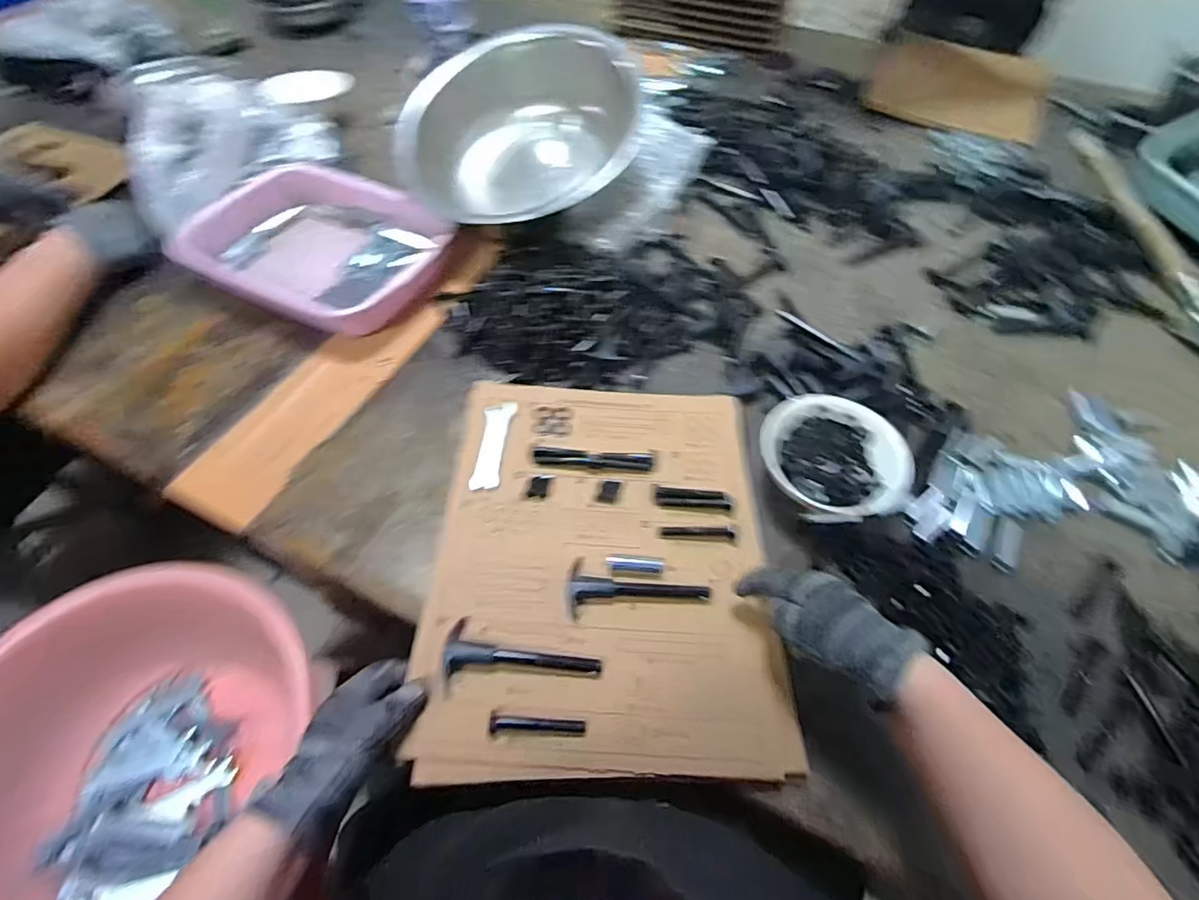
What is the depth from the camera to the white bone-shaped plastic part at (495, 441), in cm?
56.2
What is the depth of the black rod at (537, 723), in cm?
41.2
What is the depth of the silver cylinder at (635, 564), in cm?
49.3
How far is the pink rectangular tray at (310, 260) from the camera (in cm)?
73.9
